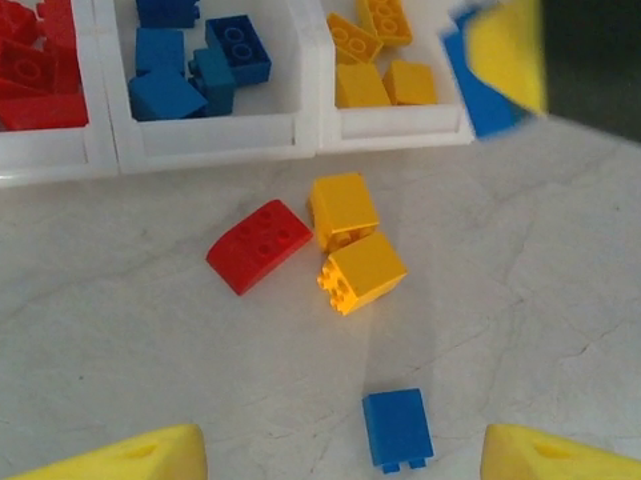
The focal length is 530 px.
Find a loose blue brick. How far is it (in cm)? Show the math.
Pixel: (399, 430)
Edge pixels: (391, 390), (404, 464)
Span in pixels = √((404 − 391)² + (464 − 390)²) = 75 px
Actual span ≈ 4.0 cm
Depth = focal length × actual span ÷ span in pixels = 530 × 4.0 ÷ 75 = 28.3 cm
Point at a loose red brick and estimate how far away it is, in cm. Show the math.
Pixel: (259, 247)
Edge pixels: (219, 275), (294, 215)
Span in pixels = √((294 − 219)² + (275 − 215)²) = 96 px
Actual span ≈ 5.9 cm
Depth = focal length × actual span ÷ span in pixels = 530 × 5.9 ÷ 96 = 32.6 cm
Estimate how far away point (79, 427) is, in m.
0.268
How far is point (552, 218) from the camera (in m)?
0.404
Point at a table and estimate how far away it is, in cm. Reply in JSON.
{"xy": [613, 334], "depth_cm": 37.3}
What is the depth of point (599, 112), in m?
0.132
